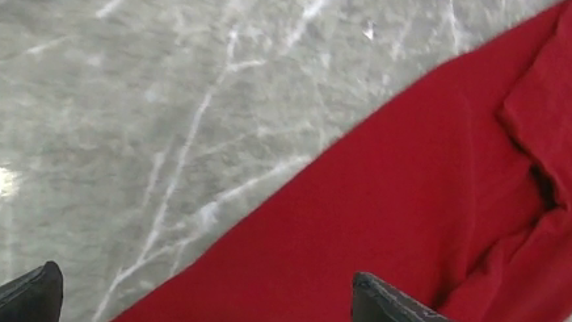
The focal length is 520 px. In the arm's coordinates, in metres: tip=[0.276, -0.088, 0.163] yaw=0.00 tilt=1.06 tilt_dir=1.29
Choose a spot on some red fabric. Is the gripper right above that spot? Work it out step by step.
Red fabric: pixel (487, 191)
Spot straight below the gripper: (97, 278)
Offset right in the image: about 0.299 m
Offset up in the image: about 0.069 m
Image right, in the arm's axes = (cos(yaw), sin(yaw)) = (cos(0.00), sin(0.00)) = (1.000, 0.000)
Image up, in the arm's axes = (-sin(yaw), cos(yaw)) = (0.000, 1.000)
Move = offset right * image right + offset up * image up = 0.299 * (1.000, 0.000) + 0.069 * (0.000, 1.000) = (0.299, 0.069) m
Target = tip + move = (0.276, -0.088) + (0.299, 0.069) = (0.575, -0.019) m
Length of the move = sqrt(0.299^2 + 0.069^2) = 0.307 m
Lined up (within 0.02 m)? 0.307 >= 0.02, so no
